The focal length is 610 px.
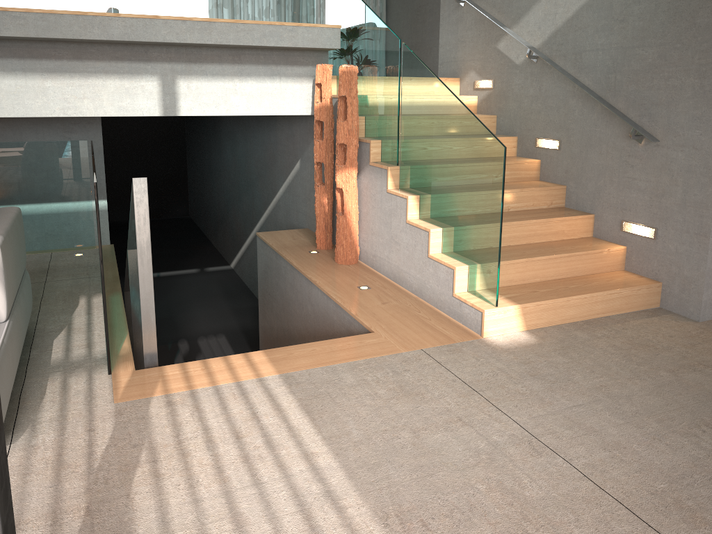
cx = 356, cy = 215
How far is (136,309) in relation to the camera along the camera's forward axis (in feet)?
14.2

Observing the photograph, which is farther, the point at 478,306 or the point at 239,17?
the point at 239,17

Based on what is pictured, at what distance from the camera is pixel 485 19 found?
5705 mm

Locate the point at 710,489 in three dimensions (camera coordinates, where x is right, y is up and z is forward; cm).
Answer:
(129, -99, 223)

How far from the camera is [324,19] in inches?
505

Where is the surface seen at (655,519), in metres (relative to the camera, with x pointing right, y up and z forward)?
(1.01, -1.02, 2.07)

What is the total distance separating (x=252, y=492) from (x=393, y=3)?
40.0 ft

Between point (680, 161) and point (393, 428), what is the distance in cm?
263

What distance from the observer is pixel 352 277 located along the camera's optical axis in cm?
477

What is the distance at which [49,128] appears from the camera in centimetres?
628

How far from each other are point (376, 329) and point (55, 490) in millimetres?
1951

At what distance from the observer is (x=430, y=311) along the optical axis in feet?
13.2

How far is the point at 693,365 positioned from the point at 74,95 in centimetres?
462

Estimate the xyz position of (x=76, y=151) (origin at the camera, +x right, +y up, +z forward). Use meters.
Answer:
(-2.44, 0.56, 5.35)

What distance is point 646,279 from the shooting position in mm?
4170

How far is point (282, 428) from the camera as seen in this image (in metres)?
2.61

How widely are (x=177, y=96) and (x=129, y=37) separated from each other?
25.2 inches

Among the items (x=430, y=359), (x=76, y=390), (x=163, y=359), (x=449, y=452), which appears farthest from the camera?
(x=163, y=359)

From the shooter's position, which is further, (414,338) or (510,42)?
(510,42)

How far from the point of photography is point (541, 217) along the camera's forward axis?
4503mm

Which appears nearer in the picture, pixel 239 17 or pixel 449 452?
pixel 449 452

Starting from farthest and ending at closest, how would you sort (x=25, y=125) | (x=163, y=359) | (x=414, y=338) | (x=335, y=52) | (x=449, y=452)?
(x=163, y=359) → (x=25, y=125) → (x=335, y=52) → (x=414, y=338) → (x=449, y=452)

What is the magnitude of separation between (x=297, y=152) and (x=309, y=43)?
5.42 feet
